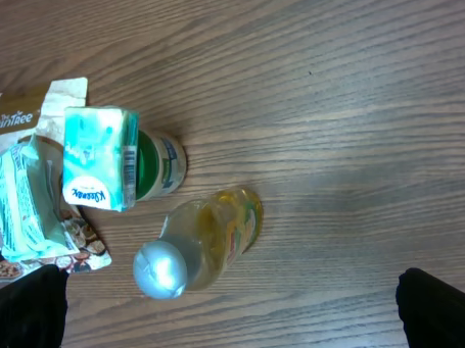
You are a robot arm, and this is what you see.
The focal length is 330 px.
Is the gripper going to be short of the teal packet @ (101, 137) even after moving 0.3 metres in the direction it points?

No.

By how much, and which way, is the teal packet @ (101, 137) off to the side of the gripper? I need it in meters.

0.101 metres left, more or less.

How much more must the gripper move forward for its fingers to be level with the bottle @ (213, 226)? I need it in meters.

0.101 metres.

For alignment with the bottle @ (213, 226), would you move the gripper left or right?

Left, that's it.

